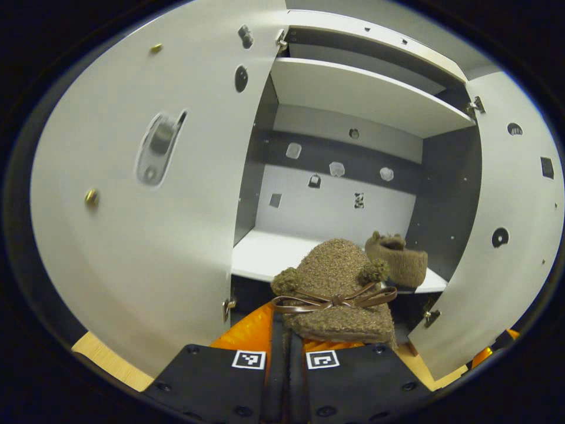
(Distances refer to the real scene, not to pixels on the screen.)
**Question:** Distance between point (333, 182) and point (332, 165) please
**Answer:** Roughly 2.3 inches.

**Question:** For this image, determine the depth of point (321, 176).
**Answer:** Roughly 21.3 inches.

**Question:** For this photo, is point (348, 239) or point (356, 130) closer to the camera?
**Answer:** Point (356, 130).

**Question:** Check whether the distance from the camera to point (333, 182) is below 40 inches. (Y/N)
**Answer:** Y.

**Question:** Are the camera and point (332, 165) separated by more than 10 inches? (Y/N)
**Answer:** Y.

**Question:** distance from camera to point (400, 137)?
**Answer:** Roughly 18.9 inches.

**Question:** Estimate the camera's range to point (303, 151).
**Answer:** Roughly 20.7 inches.

